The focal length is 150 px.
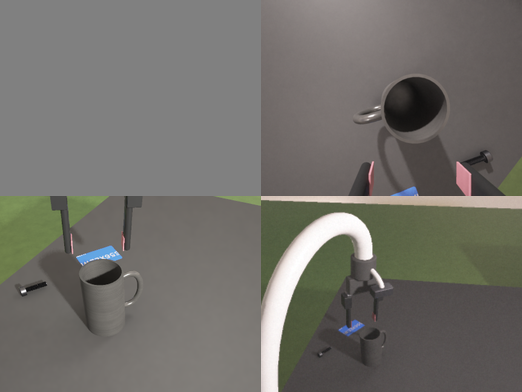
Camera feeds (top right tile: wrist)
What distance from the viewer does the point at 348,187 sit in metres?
0.257

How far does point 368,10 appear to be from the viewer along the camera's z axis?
242mm

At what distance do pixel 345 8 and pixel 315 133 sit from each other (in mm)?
205

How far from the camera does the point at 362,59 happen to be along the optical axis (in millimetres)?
246

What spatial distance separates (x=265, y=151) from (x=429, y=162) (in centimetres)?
26.9

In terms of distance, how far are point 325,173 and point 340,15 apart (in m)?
0.256

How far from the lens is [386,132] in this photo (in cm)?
25.6

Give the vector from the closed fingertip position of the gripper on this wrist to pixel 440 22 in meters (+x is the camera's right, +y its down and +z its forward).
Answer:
(0.057, -0.194, 0.102)

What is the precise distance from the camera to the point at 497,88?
10.36 inches

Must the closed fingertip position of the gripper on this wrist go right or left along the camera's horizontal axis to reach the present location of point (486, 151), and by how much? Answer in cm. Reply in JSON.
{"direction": "right", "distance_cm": 13.5}

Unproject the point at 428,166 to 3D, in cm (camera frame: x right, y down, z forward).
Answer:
(6.4, 11.8, 26.4)

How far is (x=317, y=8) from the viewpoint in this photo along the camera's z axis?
237 millimetres

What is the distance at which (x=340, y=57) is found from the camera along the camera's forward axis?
244 millimetres

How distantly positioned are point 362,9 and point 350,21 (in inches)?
1.07

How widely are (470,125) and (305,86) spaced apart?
0.282 m

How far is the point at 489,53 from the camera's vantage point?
258mm

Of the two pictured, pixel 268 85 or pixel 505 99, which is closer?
pixel 268 85

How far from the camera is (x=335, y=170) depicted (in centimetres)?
25.4

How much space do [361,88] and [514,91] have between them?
262mm

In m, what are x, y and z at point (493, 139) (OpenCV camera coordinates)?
(0.178, 0.072, 0.268)

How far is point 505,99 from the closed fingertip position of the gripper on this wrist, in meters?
0.222

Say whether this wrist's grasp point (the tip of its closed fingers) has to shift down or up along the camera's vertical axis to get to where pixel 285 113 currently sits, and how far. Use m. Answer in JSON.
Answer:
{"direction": "up", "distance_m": 0.048}

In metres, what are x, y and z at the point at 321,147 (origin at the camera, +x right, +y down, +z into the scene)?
(-0.114, 0.081, 0.250)

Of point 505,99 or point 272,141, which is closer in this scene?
point 272,141
